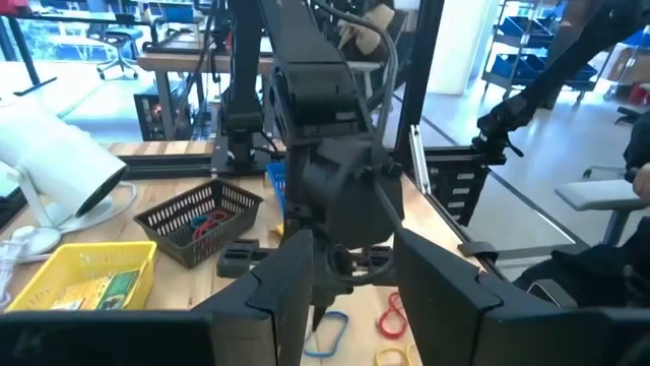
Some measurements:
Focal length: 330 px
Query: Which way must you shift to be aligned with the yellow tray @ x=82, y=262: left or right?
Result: It's left for the yellow tray @ x=82, y=262.
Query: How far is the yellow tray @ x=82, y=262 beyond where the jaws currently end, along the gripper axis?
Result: 10.0 in from the fingertips.
